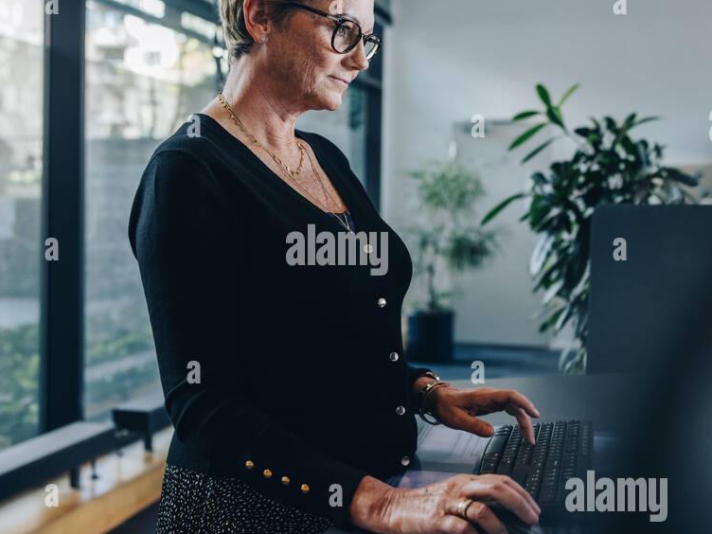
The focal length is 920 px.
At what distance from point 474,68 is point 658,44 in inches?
58.0

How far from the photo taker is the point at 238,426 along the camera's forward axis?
956mm

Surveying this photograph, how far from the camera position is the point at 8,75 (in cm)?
304

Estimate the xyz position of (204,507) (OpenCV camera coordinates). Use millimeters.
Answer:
(-189, 298, 1135)

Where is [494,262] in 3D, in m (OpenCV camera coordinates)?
(1.18, -0.03, 7.92)

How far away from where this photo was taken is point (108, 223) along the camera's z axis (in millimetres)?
3844

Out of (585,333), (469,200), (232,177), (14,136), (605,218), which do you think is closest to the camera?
(232,177)

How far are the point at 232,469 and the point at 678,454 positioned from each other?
1.94ft

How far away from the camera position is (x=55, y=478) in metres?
3.21

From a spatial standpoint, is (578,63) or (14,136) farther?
(578,63)

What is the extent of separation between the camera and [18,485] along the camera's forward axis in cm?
283

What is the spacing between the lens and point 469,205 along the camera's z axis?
24.6 feet

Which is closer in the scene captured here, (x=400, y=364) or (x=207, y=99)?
(x=400, y=364)

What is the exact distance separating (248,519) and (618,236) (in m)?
1.51

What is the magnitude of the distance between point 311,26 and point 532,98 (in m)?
6.80

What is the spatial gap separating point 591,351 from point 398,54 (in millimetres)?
6173

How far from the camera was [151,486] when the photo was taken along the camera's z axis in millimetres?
3801

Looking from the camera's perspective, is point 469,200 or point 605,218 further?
point 469,200

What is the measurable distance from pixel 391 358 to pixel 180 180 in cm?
35

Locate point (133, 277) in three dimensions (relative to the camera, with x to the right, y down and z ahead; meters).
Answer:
(-0.98, 0.05, 4.07)

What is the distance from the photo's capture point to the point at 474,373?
2.28 meters

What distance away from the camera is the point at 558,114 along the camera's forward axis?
151 inches

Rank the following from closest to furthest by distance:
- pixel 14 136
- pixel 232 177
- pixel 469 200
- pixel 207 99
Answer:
pixel 232 177 → pixel 14 136 → pixel 207 99 → pixel 469 200
